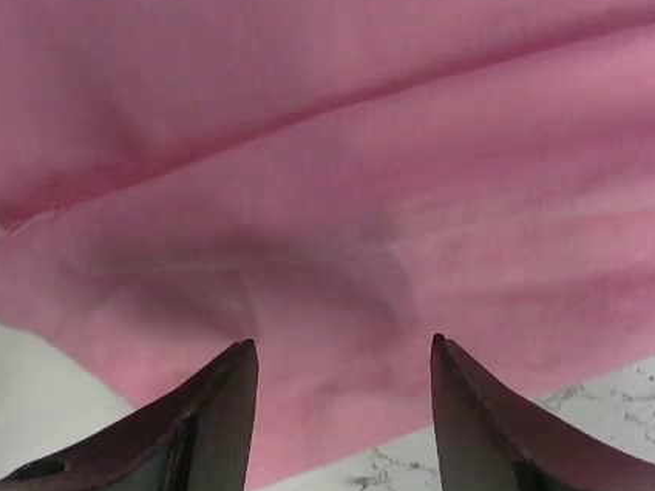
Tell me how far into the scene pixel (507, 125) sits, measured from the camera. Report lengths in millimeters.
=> 131 millimeters
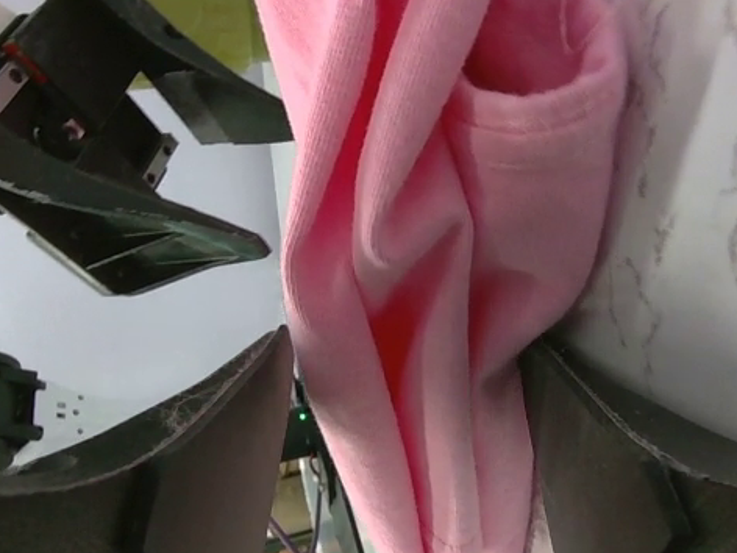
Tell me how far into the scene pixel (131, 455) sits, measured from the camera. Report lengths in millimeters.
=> 79 millimeters
